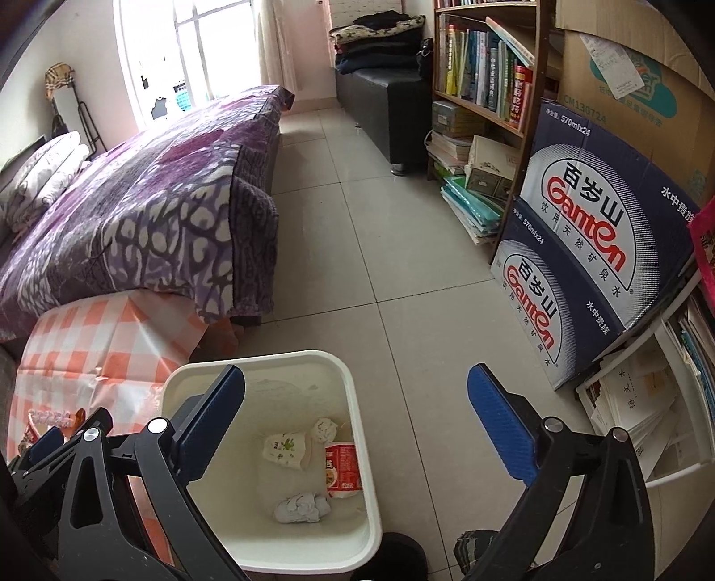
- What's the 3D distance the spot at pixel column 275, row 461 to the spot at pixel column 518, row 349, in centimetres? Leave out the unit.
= 55
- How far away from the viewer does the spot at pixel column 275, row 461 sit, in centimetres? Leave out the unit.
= 39
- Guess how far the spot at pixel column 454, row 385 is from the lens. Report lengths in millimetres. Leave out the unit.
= 503
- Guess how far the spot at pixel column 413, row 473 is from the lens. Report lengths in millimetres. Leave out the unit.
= 403
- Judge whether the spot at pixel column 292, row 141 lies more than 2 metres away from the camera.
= no
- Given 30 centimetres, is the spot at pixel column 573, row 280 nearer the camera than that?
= no
